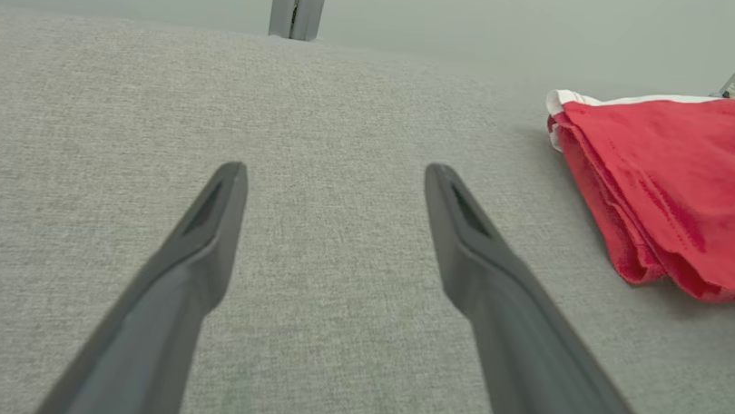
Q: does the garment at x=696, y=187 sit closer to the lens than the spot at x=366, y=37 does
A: yes
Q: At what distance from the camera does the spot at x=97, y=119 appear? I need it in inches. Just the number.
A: 8.4
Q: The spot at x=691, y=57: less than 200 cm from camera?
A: yes
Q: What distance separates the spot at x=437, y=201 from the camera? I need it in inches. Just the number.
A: 3.8
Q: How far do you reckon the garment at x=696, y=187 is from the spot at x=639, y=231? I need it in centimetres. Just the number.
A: 4.6
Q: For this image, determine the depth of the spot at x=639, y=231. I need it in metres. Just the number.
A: 0.239
